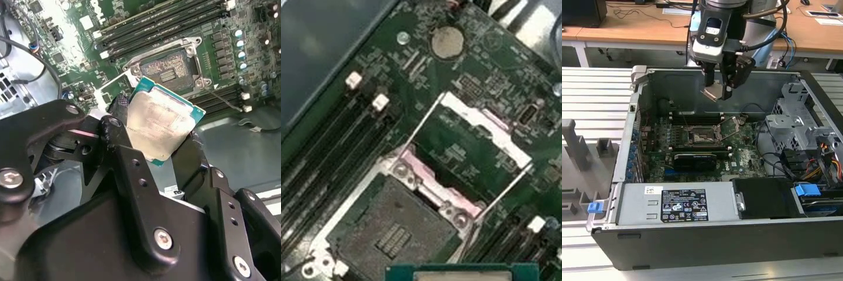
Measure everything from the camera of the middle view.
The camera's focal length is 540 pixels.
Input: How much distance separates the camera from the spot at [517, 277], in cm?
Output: approx. 16.5 centimeters
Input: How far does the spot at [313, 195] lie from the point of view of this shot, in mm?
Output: approx. 327 millimeters
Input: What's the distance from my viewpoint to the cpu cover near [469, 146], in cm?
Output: approx. 32.7 centimeters
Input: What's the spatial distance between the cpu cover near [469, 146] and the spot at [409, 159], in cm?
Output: approx. 3.7 centimeters
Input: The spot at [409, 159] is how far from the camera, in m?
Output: approx. 0.321 meters
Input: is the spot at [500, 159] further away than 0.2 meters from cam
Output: yep
